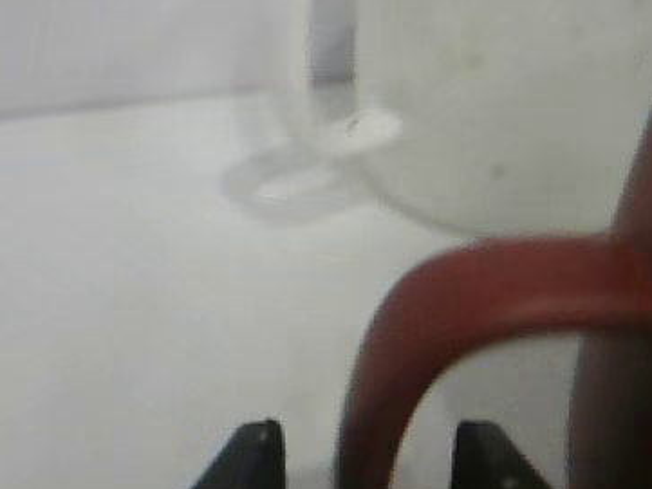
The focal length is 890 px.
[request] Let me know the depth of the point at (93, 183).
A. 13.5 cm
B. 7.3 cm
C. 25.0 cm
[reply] C.
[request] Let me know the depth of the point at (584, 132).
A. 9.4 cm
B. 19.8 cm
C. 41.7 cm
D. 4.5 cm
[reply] B.
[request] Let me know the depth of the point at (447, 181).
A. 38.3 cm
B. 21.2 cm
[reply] B.
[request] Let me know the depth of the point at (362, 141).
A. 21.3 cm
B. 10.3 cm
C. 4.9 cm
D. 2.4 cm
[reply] A.
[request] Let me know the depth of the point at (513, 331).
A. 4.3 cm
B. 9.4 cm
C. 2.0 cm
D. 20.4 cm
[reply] B.
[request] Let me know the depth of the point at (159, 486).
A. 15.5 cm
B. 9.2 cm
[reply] A.
